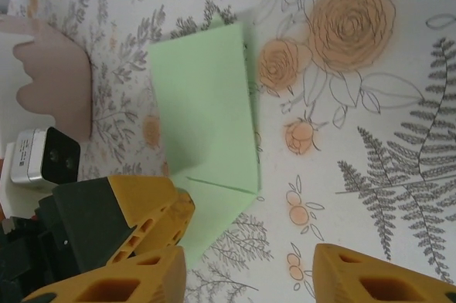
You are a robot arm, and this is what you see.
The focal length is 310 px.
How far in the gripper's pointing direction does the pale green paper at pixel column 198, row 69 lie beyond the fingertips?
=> The pale green paper at pixel column 198, row 69 is 0.140m ahead.
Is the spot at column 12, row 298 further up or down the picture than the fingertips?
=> The spot at column 12, row 298 is further down in the picture.
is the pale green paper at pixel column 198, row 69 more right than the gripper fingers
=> nope
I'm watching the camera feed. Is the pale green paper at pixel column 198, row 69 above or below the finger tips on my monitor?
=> The pale green paper at pixel column 198, row 69 appears above the finger tips in the 2D image.
